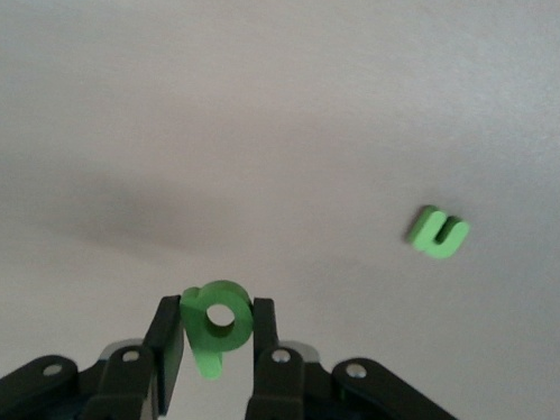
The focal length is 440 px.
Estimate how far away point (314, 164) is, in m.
0.226
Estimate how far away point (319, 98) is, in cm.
21.7
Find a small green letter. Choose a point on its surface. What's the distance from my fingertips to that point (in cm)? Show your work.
Where the fingertips would meet: pixel (216, 338), depth ≈ 16.4 cm
Small green letter: pixel (438, 236), depth ≈ 23.4 cm
Ahead = object depth − fingertip depth = 23.4 − 16.4 = 7.0 cm
Right of the fingertips ≈ 11.5 cm
Down from the fingertips ≈ -2.9 cm
Total distance = √(ahead² + right² + down²) = √(7.0² + 11.5² + (-2.9)²) = 13.8 cm
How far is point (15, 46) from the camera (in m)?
0.213
